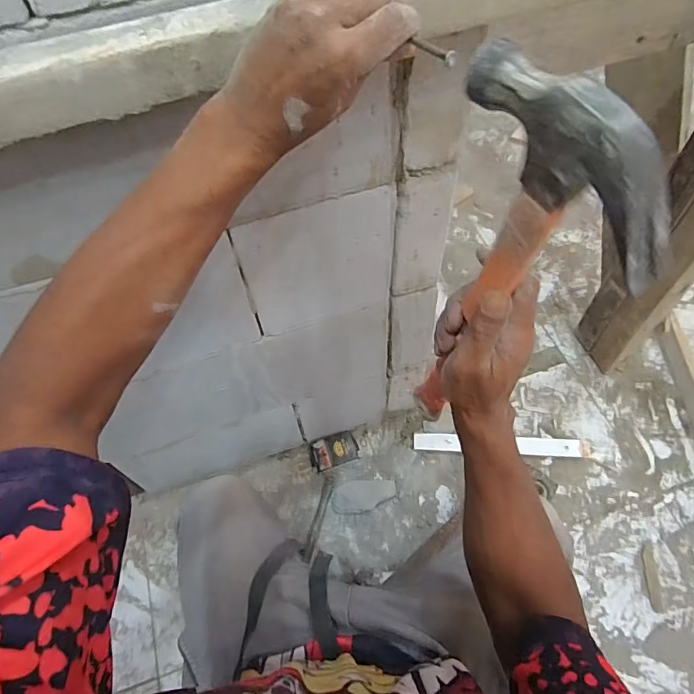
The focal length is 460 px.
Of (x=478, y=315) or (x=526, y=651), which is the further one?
(x=526, y=651)

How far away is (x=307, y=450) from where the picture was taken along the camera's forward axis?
0.970 m

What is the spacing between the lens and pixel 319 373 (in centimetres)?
79.9

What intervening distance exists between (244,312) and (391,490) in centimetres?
49.9

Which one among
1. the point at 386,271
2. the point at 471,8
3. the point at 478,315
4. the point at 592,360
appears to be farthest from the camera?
the point at 592,360

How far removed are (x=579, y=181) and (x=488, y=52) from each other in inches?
3.04

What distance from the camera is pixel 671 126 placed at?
31.83 inches

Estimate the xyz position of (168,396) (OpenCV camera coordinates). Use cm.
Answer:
(-27.0, 7.7, 68.5)

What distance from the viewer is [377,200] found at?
0.537 m

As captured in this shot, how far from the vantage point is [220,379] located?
69.0 cm

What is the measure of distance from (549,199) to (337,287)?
40.9 centimetres

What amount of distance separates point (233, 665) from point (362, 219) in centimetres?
54.9

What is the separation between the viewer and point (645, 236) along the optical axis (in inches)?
32.45

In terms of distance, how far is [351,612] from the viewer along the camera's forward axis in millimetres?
544

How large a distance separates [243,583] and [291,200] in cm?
47.1

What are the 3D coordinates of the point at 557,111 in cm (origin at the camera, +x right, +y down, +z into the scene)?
(9.4, -10.4, 21.8)

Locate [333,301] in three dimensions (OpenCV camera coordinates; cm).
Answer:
(-2.0, -6.1, 65.3)

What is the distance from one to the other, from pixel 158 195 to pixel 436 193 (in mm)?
357

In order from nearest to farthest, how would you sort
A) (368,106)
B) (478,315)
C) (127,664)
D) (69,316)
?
(69,316)
(478,315)
(368,106)
(127,664)

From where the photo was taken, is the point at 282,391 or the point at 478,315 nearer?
the point at 478,315

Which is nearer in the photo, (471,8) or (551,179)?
(551,179)

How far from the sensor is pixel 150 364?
2.054ft

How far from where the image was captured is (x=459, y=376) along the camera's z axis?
338mm
